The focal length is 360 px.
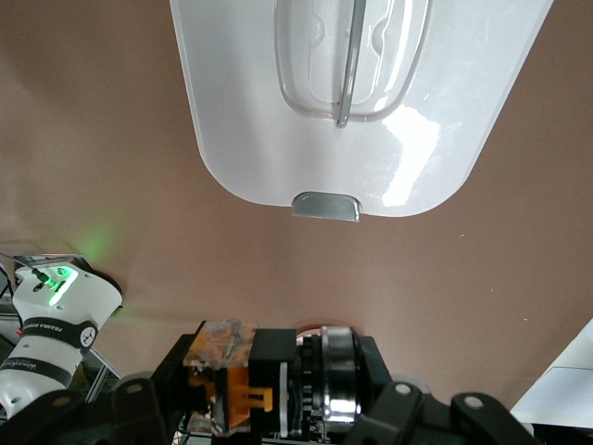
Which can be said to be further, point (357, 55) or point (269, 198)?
point (269, 198)

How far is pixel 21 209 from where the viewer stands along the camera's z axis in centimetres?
62.3

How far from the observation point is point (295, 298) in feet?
2.389

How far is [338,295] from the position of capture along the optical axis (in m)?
0.705

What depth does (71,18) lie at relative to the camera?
389 mm

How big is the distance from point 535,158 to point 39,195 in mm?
747

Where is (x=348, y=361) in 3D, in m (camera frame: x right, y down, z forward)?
(0.018, 0.048, 0.129)

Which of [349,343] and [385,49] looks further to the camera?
[385,49]

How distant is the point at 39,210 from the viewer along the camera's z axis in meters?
0.620

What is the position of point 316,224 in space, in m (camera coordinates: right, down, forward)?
(0.027, -0.003, 0.574)

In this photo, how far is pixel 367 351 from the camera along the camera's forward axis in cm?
13.9

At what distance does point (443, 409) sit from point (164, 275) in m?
0.688

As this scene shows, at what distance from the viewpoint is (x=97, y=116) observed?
0.473 metres

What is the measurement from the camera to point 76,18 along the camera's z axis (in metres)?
0.389

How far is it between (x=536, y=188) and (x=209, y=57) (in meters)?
0.456

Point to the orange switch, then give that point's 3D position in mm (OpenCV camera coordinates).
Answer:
[267,399], at (-11, 60, 124)

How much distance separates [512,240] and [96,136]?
63.7 centimetres

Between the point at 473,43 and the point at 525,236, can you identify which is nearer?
the point at 473,43
